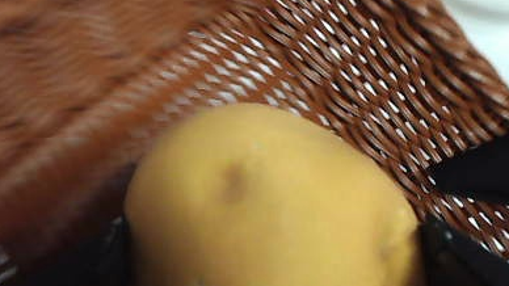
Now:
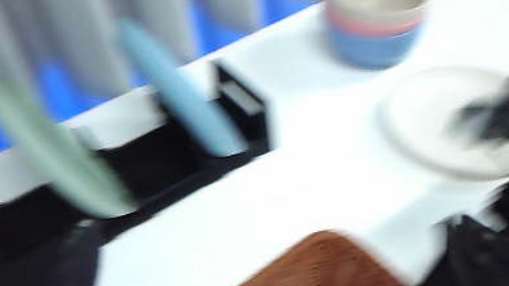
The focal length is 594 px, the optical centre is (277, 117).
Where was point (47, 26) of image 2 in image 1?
out of view
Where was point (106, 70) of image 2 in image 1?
out of view
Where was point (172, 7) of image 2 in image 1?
out of view
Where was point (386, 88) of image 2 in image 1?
out of view
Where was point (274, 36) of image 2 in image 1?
out of view
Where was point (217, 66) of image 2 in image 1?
out of view
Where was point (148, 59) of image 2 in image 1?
out of view
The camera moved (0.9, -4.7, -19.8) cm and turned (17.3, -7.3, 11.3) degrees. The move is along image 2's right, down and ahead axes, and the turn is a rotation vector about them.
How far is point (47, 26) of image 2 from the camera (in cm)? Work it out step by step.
In image 1: out of view, so can't triangulate
Depth ≈ 78.4 cm
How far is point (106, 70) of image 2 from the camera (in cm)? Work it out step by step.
In image 1: out of view, so can't triangulate
Depth ≈ 83.1 cm
